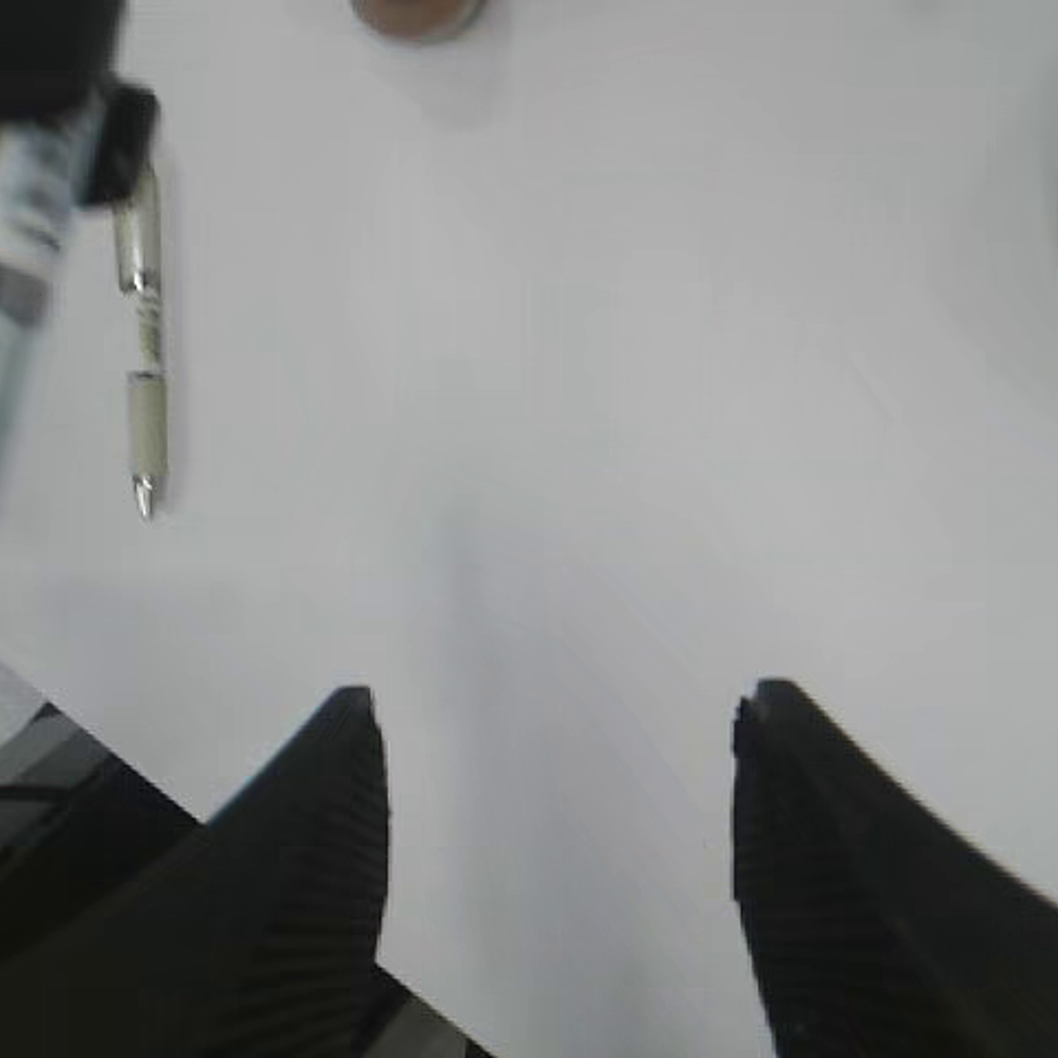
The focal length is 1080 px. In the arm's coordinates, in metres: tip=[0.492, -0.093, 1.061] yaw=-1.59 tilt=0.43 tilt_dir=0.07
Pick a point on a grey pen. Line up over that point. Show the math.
Grey pen: pixel (153, 463)
Where the gripper would land: (574, 554)
Offset right in the picture ≈ -0.157 m
Offset up in the picture ≈ 0.035 m
Picture right, in the arm's axes = (cos(yaw), sin(yaw)) = (cos(-1.59), sin(-1.59)) = (-0.019, -1.000)
Picture up, in the arm's axes = (-sin(yaw), cos(yaw)) = (1.000, -0.019)
Move = offset right × picture right + offset up × picture up = -0.157 × (-0.019, -1.000) + 0.035 × (1.000, -0.019) = (0.038, 0.156) m
Goal = tip + move = (0.492, -0.093) + (0.038, 0.156) = (0.530, 0.063) m
Distance to move = √(0.038² + 0.156²) = 0.161 m
Already lined up (within 0.02 m)? 0.161 ≥ 0.02, so no
